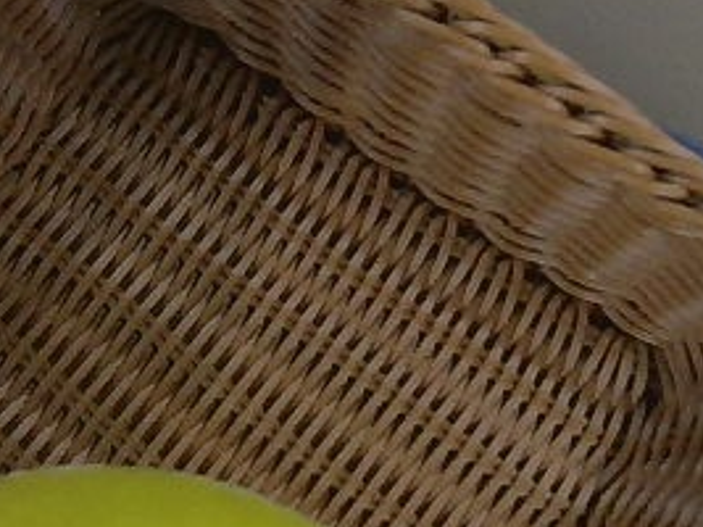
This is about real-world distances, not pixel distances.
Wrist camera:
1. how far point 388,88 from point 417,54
approximately 1.9 centimetres
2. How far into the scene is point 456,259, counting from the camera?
approximately 32.0 centimetres
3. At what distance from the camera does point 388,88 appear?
approximately 29.4 centimetres
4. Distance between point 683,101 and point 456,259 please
approximately 7.8 centimetres
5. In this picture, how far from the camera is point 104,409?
approximately 31.7 centimetres
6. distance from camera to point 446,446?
approximately 31.4 centimetres
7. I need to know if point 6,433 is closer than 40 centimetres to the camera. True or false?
true
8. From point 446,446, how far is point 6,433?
approximately 11.4 centimetres
